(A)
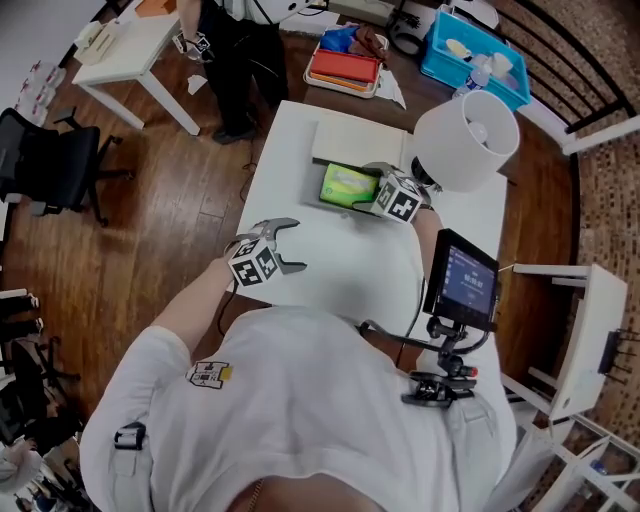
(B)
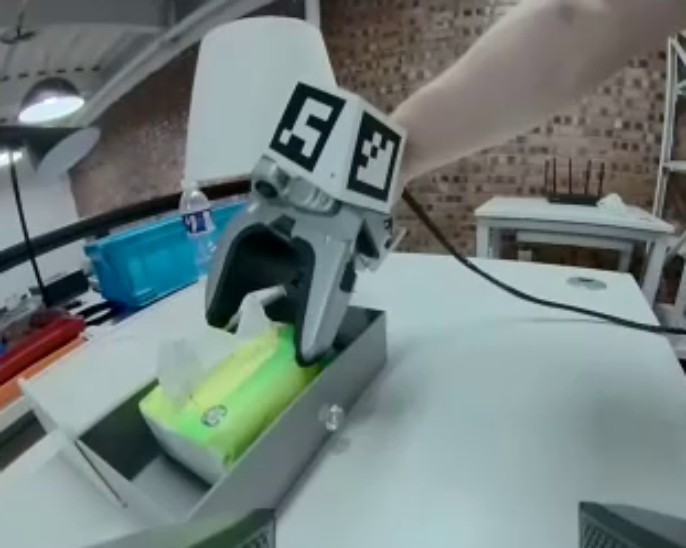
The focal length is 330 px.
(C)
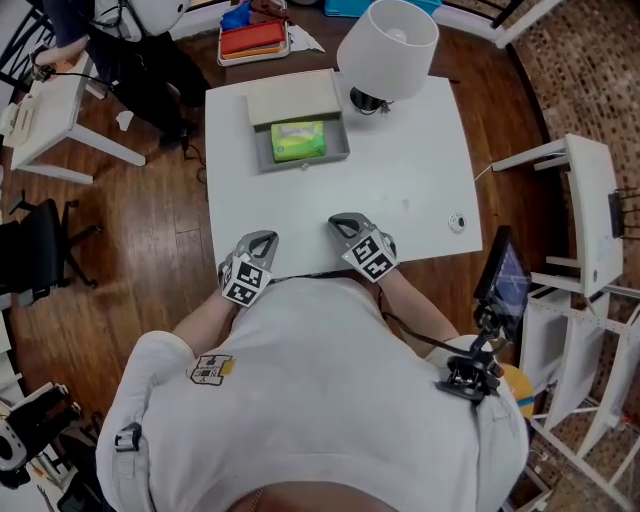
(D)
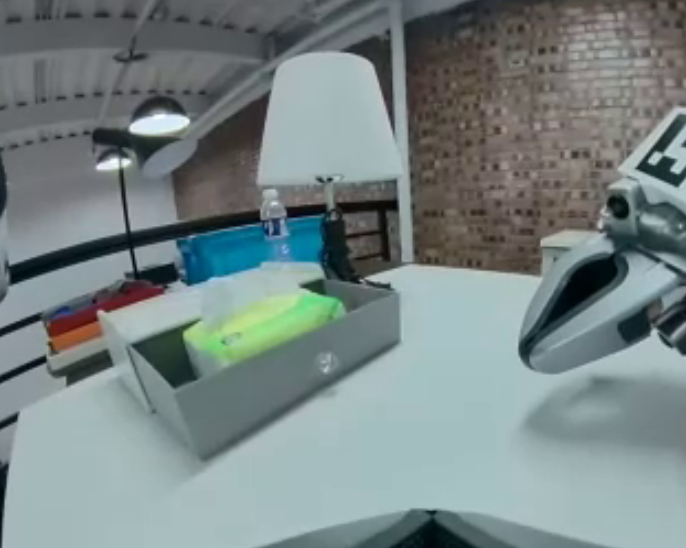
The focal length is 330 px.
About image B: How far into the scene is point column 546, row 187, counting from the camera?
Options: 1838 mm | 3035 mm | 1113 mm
1838 mm
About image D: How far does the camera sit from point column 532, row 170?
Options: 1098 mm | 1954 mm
1954 mm
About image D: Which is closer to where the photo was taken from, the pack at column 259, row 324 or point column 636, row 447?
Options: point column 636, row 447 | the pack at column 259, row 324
point column 636, row 447
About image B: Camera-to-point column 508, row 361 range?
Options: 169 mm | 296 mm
296 mm
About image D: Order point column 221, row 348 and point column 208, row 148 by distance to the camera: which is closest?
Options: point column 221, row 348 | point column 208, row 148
point column 221, row 348
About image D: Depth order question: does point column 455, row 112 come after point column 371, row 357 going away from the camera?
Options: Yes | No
Yes
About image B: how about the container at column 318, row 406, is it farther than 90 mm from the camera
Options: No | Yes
Yes
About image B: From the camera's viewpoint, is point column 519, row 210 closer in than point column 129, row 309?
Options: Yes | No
No
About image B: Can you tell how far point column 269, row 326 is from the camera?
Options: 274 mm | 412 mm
274 mm
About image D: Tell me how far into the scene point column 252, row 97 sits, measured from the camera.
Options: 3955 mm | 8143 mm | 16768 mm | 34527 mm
3955 mm
